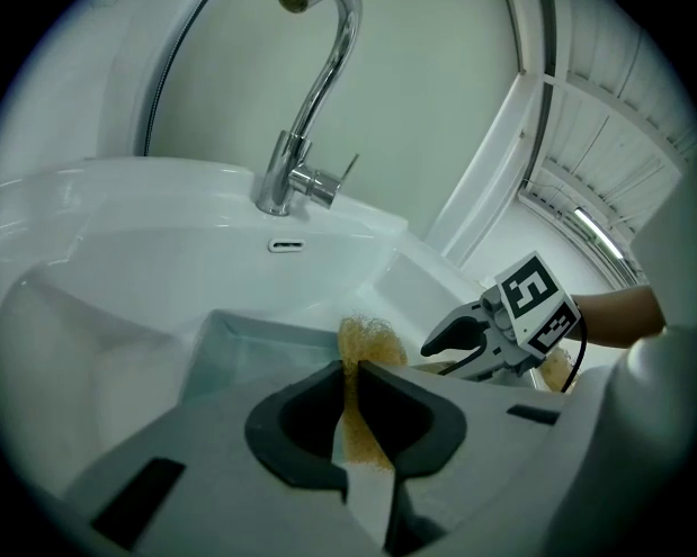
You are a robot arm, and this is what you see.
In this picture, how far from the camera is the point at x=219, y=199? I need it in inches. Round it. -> 7 in.
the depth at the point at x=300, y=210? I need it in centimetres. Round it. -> 27 cm.
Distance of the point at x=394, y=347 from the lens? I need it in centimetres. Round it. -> 12 cm.
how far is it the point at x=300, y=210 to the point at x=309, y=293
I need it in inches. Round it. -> 6 in.
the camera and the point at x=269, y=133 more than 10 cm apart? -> Yes.
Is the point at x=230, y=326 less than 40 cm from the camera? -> Yes.
